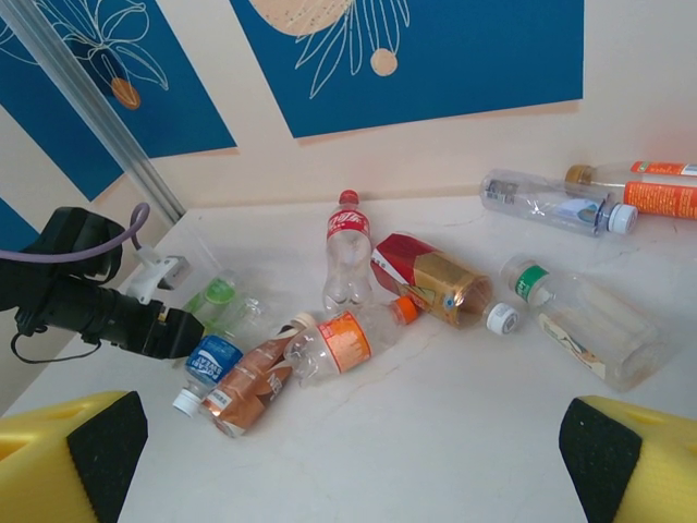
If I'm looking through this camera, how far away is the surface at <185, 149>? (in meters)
0.819 meters

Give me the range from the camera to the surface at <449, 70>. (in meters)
0.526 meters

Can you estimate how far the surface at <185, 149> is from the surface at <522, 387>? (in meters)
0.713 meters

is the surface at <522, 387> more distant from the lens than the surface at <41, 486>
yep

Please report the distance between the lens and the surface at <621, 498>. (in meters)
0.075 meters

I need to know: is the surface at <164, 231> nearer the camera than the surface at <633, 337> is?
nope

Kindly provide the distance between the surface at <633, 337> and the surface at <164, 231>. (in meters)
0.896 meters

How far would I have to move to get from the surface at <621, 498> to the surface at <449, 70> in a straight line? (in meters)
0.536 meters

